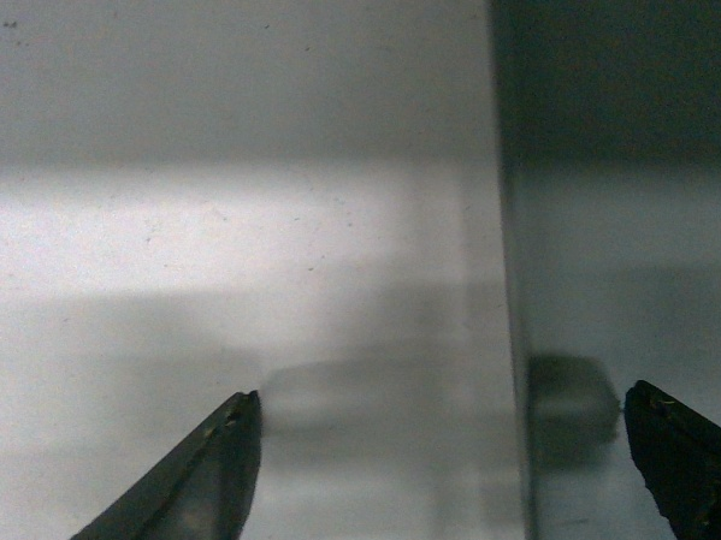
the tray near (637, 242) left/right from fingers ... 4.5 centimetres right
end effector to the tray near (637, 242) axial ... 2.4 centimetres
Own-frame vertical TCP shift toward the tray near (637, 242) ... up
